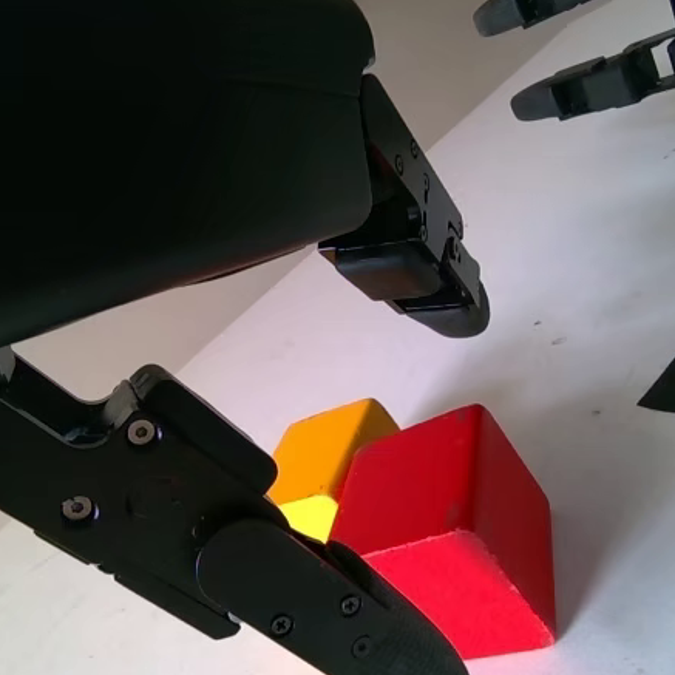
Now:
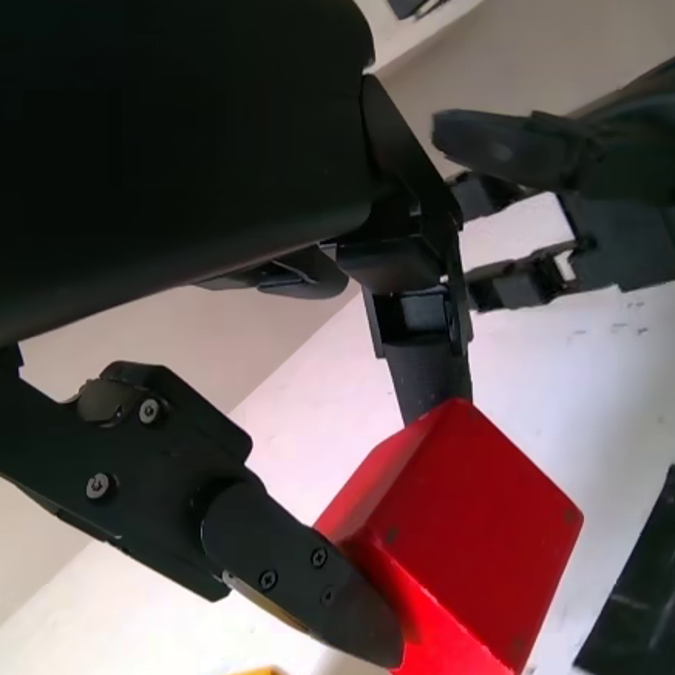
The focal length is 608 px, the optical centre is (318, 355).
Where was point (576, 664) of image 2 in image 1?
[640, 405]
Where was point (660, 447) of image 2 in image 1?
out of view
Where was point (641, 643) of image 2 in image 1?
out of view
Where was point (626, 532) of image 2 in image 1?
out of view
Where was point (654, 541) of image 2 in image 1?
out of view
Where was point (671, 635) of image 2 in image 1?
out of view
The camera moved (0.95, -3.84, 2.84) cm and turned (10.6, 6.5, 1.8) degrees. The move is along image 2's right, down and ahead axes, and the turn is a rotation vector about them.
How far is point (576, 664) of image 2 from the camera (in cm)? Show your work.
In image 1: (640, 405)
Lens distortion: small
Without the rotation = (640, 405) rotated by (-10.6, -6.5, -1.8) degrees = (568, 507)
Parallax in y = 507 - 664 = -157 px
Pixels from centre = 507 - 355 = 152 px
Depth = (focal length · move down - pixels from centre · move ahead) / parallax = (608 · (-3.84) - 152 · 2.84) / (-157) = (-2334.72 - 431.68) / (-157) = -2766.4 / (-157) = 17.6 cm
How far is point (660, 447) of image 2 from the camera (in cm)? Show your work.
In image 1: out of view, so can't triangulate
Depth ≈ 21.7 cm
